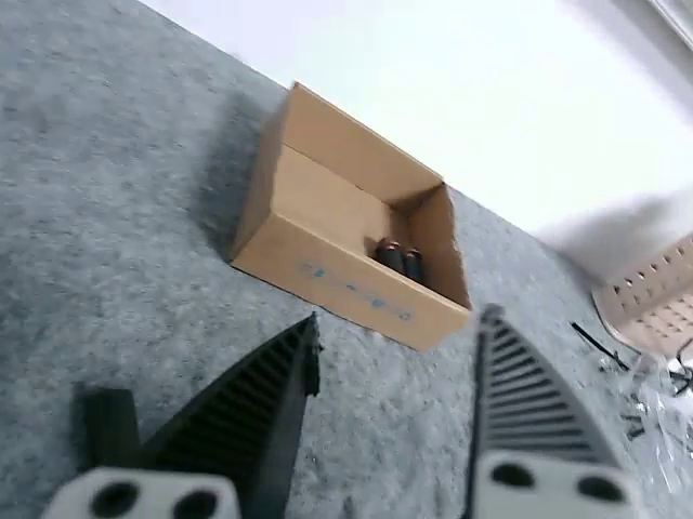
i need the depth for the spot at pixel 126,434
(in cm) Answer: 18.7 cm.
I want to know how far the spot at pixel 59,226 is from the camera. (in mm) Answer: 234 mm.
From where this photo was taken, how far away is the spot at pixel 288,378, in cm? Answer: 10.9 cm.
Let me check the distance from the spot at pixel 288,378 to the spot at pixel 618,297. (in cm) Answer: 65.2 cm.
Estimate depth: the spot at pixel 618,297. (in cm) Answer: 64.4 cm.
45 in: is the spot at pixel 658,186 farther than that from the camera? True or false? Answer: False.
